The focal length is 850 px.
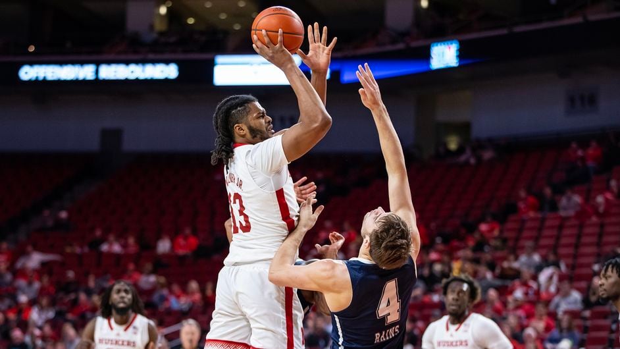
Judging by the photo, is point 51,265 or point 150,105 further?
point 150,105

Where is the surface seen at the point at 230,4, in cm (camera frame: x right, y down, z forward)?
(-239, -512, 2558)

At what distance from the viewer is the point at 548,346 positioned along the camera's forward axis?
1009 cm

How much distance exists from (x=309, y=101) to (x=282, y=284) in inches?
34.1

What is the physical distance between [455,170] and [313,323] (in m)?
8.27

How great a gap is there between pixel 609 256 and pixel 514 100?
1032 centimetres

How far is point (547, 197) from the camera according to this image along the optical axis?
15469 millimetres

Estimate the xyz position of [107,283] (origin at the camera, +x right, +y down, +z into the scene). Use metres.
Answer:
(-3.88, 2.09, 16.27)

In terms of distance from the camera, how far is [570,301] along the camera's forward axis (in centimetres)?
1130

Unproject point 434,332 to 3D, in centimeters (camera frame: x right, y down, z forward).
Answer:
(101, 128, 689)

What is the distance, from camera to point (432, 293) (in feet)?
42.0

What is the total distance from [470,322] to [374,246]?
3.18m

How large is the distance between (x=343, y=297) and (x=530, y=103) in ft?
59.4

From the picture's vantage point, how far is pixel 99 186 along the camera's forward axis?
23031 mm

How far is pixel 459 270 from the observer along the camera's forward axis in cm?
1298

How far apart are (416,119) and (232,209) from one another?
62.4 feet

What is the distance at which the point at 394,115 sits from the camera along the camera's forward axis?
2327 cm

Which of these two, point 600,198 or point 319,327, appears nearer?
point 319,327

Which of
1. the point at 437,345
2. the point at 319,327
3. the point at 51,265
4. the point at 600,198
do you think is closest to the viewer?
the point at 437,345

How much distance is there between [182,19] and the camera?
26.7 metres

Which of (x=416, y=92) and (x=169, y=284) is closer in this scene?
(x=169, y=284)

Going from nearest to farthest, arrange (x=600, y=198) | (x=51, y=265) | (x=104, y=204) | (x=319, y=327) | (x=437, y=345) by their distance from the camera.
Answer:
1. (x=437, y=345)
2. (x=319, y=327)
3. (x=600, y=198)
4. (x=51, y=265)
5. (x=104, y=204)

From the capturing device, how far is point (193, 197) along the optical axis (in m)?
20.8
